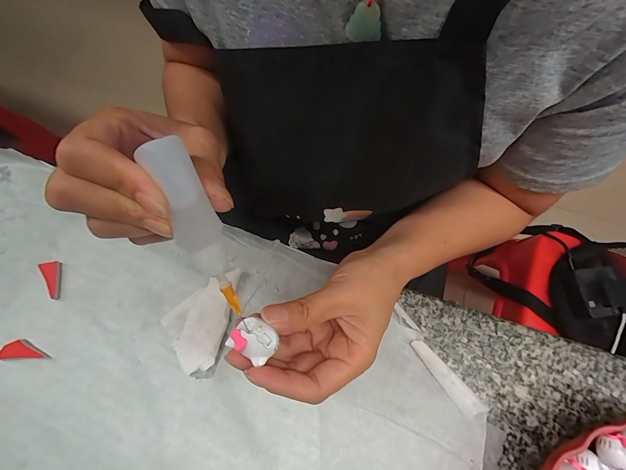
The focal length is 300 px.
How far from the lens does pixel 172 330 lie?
0.253 m

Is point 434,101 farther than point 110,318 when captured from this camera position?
No

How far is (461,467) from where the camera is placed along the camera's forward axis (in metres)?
0.219

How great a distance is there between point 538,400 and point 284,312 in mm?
226

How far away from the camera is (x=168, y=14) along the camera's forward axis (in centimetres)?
25.9

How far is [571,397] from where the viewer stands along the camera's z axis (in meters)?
0.243

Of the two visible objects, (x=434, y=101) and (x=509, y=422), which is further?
(x=509, y=422)

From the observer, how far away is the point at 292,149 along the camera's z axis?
0.819 feet

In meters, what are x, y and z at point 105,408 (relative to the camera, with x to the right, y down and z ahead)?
(-0.162, 0.135, 0.236)

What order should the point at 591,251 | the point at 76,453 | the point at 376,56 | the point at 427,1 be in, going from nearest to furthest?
the point at 427,1
the point at 376,56
the point at 76,453
the point at 591,251

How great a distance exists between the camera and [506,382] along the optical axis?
0.807 feet

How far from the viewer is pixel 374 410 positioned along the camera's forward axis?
9.14 inches

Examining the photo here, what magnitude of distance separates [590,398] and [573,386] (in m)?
0.014

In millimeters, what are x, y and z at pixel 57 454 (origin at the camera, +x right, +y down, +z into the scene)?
(-189, 163, 225)

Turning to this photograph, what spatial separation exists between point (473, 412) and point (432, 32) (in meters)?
0.261

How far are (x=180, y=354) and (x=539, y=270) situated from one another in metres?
0.591

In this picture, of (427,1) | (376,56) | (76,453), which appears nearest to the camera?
(427,1)

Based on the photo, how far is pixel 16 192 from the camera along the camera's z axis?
29.7 centimetres

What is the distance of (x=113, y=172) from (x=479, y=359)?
0.285 metres

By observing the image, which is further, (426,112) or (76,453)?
(76,453)

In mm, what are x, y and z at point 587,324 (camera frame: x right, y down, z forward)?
(446, 145, 494)

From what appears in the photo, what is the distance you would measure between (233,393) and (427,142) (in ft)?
0.777

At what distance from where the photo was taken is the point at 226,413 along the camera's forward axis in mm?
233
